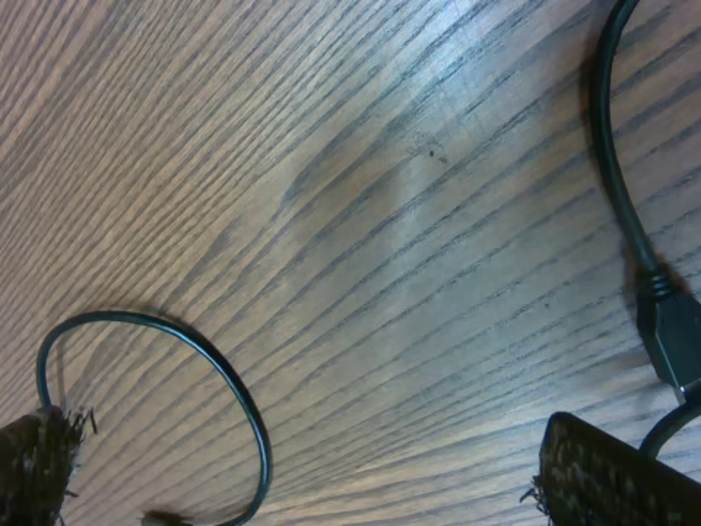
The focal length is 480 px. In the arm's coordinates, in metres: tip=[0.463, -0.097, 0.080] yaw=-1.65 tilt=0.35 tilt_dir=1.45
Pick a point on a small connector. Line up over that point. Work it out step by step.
Small connector: at (673, 322)
Where the gripper would land: (398, 269)
Gap right in the picture ≈ 0.080 m
Gap up in the picture ≈ 0.001 m
Picture right, in the arm's axes = (cos(yaw), sin(yaw)) = (cos(-1.65), sin(-1.65)) = (-0.079, -0.997)
Picture up, in the arm's axes = (-sin(yaw), cos(yaw)) = (0.997, -0.079)
Move = gap right * picture right + gap up * picture up = 0.080 * (-0.079, -0.997) + 0.001 * (0.997, -0.079) = (-0.005, -0.080) m
Target = tip + move = (0.463, -0.097) + (-0.005, -0.080) = (0.458, -0.177) m
Distance to move = sqrt((-0.005)^2 + (-0.080)^2) = 0.080 m
Lined up already (within 0.02 m)? 0.080 >= 0.02, so no
